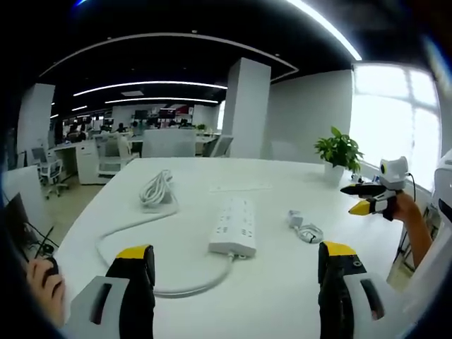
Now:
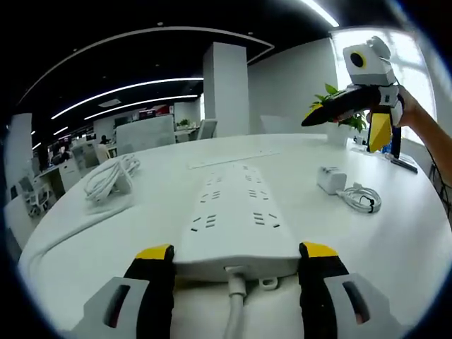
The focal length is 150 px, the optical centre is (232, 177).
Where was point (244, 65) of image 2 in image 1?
[267, 83]
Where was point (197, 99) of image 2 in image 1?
[217, 105]
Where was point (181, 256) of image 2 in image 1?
[212, 240]
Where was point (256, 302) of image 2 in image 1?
[237, 262]
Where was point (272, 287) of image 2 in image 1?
[244, 258]
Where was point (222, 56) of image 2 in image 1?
[248, 72]
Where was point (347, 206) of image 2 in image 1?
[297, 236]
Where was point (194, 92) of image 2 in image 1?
[215, 98]
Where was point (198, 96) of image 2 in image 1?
[218, 102]
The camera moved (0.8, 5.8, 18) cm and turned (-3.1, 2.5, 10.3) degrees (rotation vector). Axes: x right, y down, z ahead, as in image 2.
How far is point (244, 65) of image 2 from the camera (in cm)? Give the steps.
In image 1: (267, 83)
Lens distortion: too large to triangulate
Depth ≈ 226.4 cm
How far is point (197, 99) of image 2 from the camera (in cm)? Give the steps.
In image 1: (217, 105)
Lens distortion: too large to triangulate
Depth ≈ 511.4 cm
